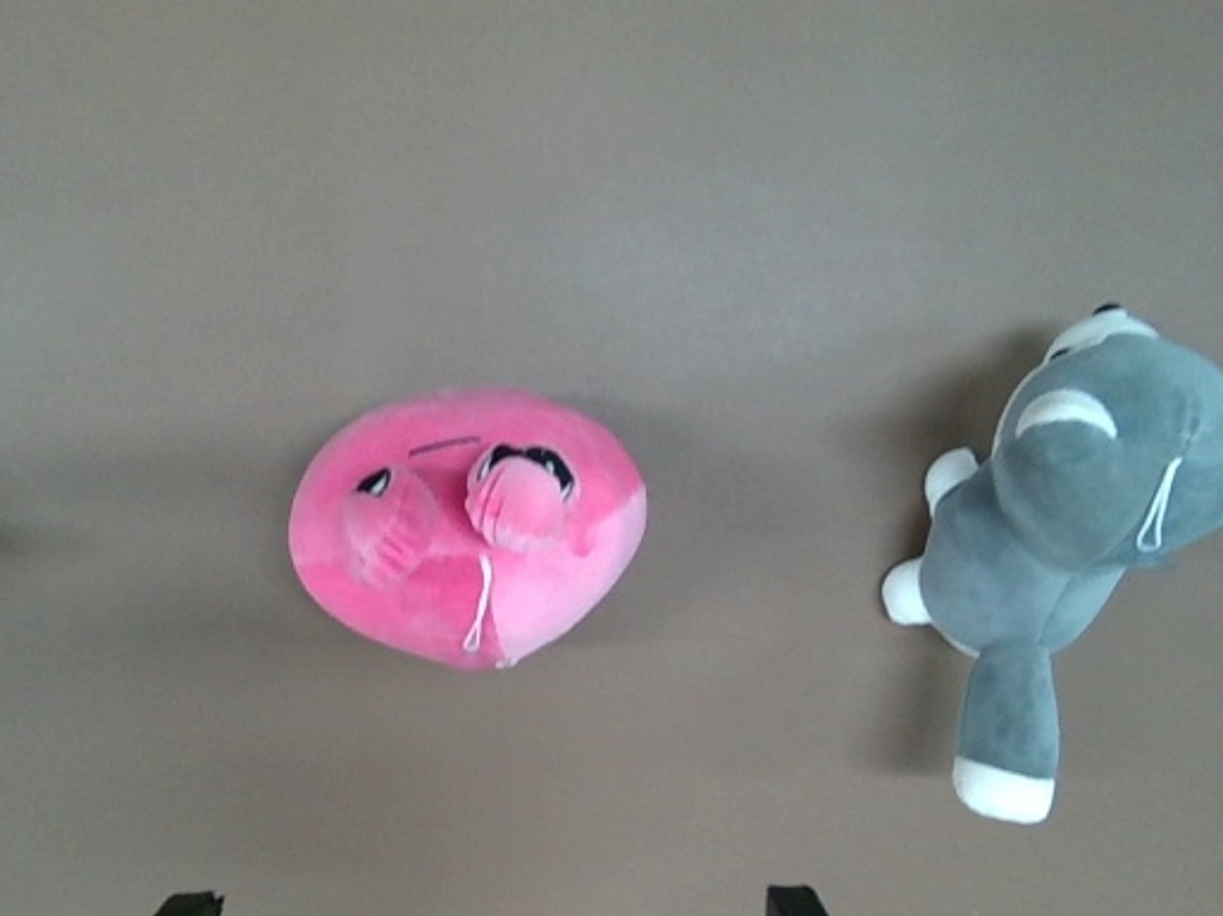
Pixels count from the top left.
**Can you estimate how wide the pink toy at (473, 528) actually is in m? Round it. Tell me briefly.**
I'd estimate 0.17 m.

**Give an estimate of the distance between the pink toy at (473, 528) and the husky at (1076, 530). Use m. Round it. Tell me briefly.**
approx 0.29 m

